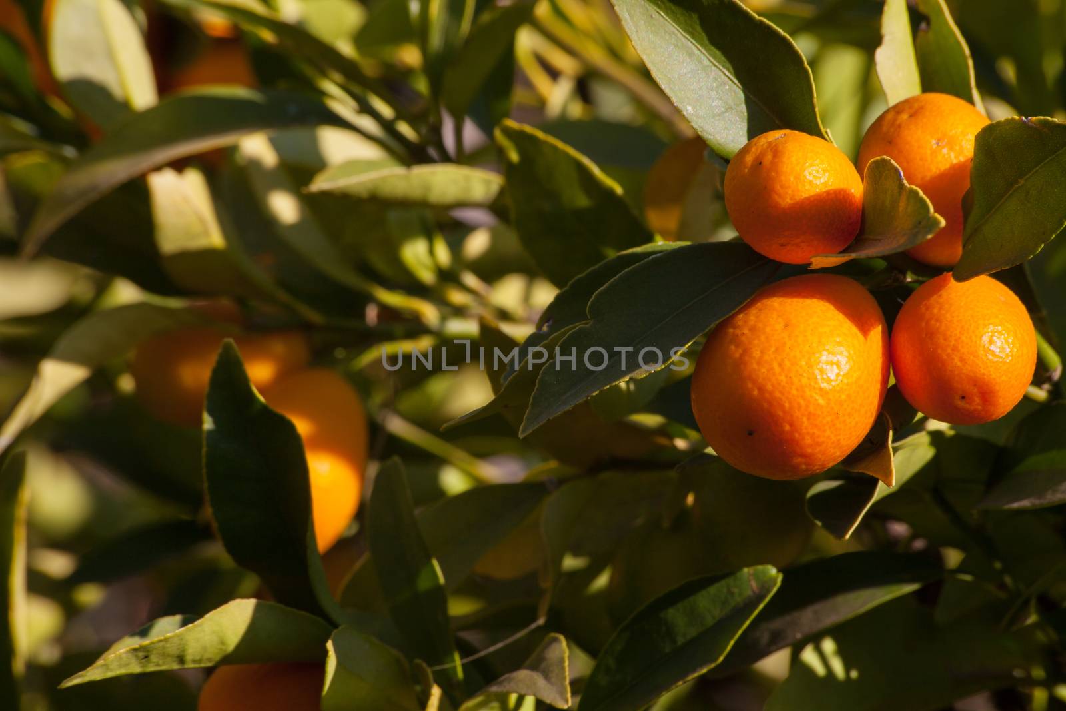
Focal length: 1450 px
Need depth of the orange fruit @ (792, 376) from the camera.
It's about 0.223 m away.

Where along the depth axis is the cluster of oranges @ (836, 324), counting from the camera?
The camera is 0.227 m from the cluster of oranges @ (836, 324).

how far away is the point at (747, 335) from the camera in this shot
0.228 m, roughly.

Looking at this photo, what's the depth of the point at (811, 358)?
Roughly 0.222 m from the viewpoint.

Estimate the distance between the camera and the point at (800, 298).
Around 0.231 m.

